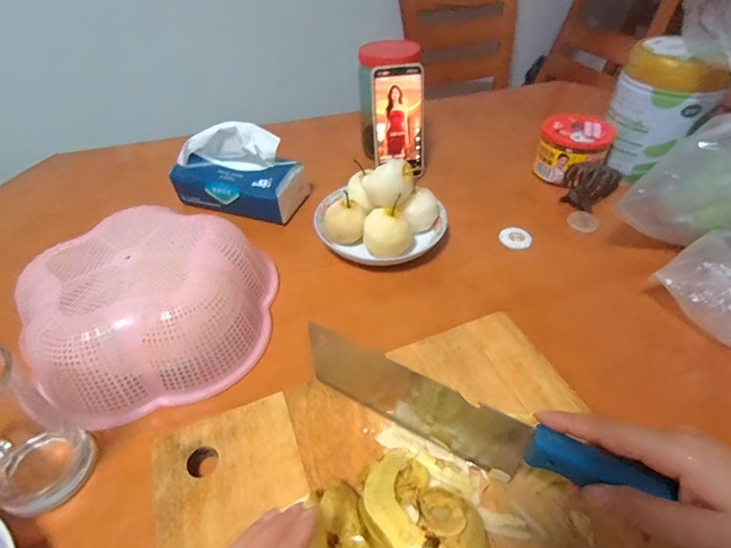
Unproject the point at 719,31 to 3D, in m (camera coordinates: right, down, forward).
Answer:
(0.394, -0.270, 0.460)

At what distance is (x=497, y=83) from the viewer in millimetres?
1418

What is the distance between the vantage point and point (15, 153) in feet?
3.726

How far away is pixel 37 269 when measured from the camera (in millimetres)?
400

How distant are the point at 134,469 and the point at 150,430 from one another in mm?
36

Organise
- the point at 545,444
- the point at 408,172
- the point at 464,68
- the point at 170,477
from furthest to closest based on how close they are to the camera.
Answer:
the point at 464,68 → the point at 408,172 → the point at 170,477 → the point at 545,444

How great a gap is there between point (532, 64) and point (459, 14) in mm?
402

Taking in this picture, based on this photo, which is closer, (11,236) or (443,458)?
(443,458)

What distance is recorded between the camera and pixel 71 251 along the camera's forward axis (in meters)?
0.414

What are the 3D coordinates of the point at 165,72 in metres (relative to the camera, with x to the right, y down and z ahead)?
(-0.638, -0.643, 1.318)

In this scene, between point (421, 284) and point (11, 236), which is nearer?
point (421, 284)

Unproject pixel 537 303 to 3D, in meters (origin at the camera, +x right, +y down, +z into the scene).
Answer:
(0.199, 0.034, 0.478)

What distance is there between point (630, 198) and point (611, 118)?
8.96 inches

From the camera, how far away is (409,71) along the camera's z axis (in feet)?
1.929

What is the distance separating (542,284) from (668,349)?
13.9 centimetres

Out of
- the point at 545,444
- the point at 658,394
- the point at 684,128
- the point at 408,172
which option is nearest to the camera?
the point at 545,444

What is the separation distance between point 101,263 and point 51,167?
434 millimetres

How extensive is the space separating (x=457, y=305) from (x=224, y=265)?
256 mm

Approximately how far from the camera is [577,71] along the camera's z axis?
1358 mm

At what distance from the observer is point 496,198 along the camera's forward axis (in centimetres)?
62.6

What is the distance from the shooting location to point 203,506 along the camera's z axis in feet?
1.018

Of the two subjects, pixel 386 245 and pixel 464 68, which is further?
pixel 464 68

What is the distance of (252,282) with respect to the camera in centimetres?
46.3
